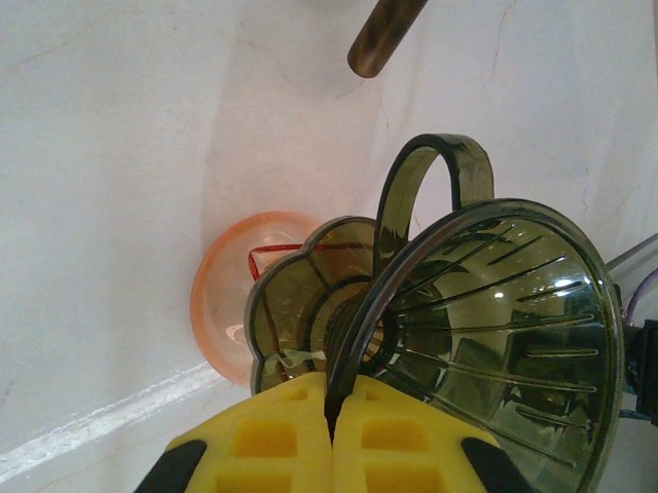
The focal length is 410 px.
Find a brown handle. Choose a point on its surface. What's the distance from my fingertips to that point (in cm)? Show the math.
Where the fingertips would meet: pixel (336, 396), depth ≈ 9.4 cm
Brown handle: pixel (392, 17), depth ≈ 20.3 cm
Forward = object depth - fingertip depth = 20.3 - 9.4 = 10.9 cm
Right of the fingertips ≈ 3.0 cm
Down from the fingertips ≈ -15.0 cm
Total distance = √(forward² + right² + down²) = √(10.9² + 3.0² + (-15.0)²) = 18.8 cm
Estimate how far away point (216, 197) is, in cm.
22.7
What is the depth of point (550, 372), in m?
0.133
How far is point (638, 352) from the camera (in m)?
0.351
